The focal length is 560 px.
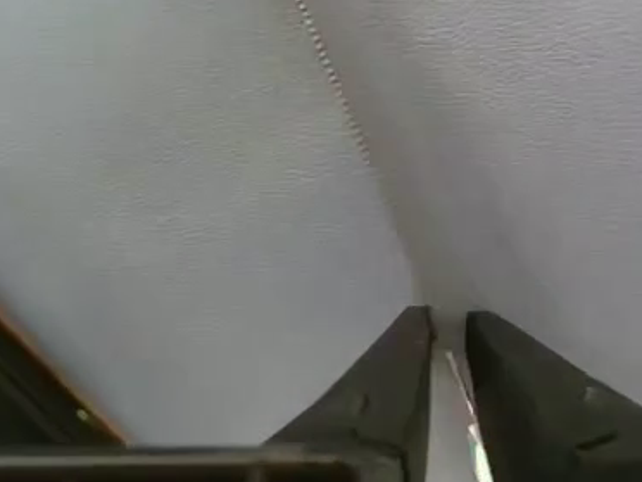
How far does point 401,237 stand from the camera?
10.3cm

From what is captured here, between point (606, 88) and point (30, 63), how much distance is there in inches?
4.10

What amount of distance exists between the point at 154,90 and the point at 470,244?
2.53 inches

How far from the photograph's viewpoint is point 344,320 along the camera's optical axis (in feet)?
0.369

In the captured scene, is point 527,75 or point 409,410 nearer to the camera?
point 409,410

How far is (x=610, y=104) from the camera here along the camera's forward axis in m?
0.085

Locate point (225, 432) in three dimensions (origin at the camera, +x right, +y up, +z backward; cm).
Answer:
(-2.1, -4.4, -13.2)

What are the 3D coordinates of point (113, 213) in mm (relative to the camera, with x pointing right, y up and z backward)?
(-41, 6, -119)

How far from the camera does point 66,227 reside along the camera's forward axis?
12.4 cm

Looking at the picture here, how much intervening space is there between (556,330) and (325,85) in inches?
2.43

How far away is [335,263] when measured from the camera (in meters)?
0.109

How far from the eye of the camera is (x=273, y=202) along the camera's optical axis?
0.108m

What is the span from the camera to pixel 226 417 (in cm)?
13.0

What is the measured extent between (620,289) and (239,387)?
8.1 cm

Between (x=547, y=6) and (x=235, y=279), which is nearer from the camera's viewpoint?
(x=547, y=6)

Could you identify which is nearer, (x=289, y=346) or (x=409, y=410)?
(x=409, y=410)

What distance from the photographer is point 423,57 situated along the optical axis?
0.298 feet

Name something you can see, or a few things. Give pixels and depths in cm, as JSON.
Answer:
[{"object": "serrated blade", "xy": [328, 64], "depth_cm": 9.6}]
